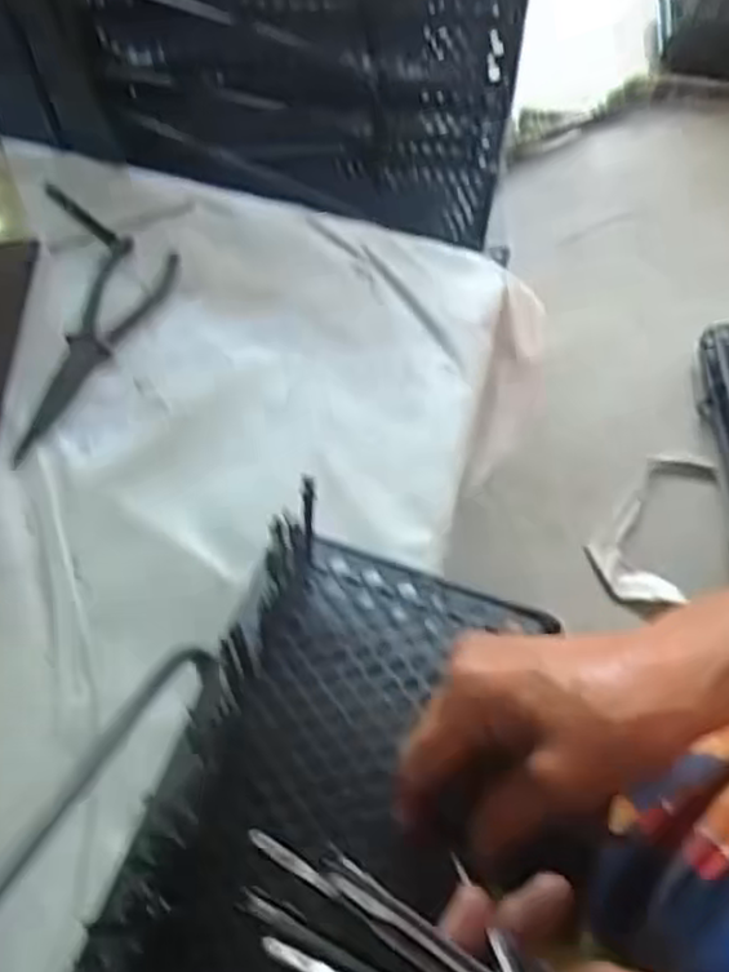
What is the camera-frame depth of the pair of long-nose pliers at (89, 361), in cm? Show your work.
Opposite edges: (178, 269), (12, 458)
Actual size across the view ≈ 17.1 cm
Size in the image = √((178 − 12)² + (458 − 269)²) = 252 px
Focal length ≈ 870 px
Distance from the camera = focal length × actual size ÷ size in the image = 870 × 17.1 ÷ 252 = 59.0 cm
